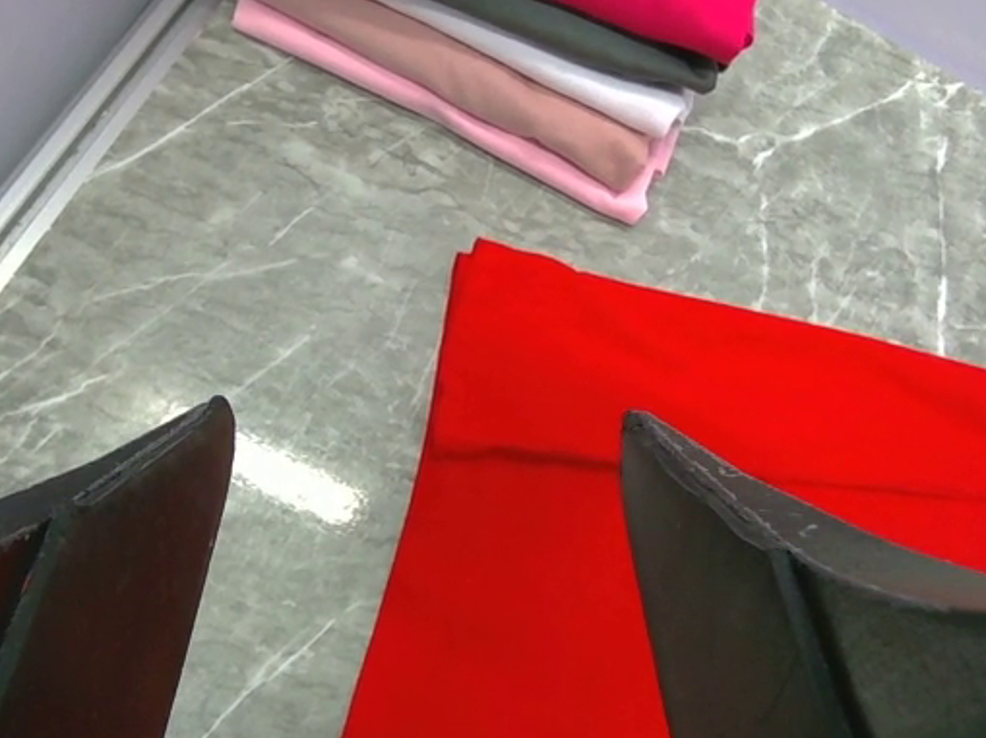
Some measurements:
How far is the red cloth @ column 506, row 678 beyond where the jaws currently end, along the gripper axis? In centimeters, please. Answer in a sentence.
Only counting the approach direction, the red cloth @ column 506, row 678 is forward of the fingertip plane by 1.5 cm.
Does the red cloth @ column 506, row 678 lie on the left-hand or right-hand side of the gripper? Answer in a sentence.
Compared with the jaws, the red cloth @ column 506, row 678 is off to the right.
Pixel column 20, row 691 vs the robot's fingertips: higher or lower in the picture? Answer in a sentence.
In the picture, pixel column 20, row 691 appears lower than the robot's fingertips.
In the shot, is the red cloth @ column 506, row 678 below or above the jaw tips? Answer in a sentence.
The red cloth @ column 506, row 678 appears below the jaw tips in the shot.
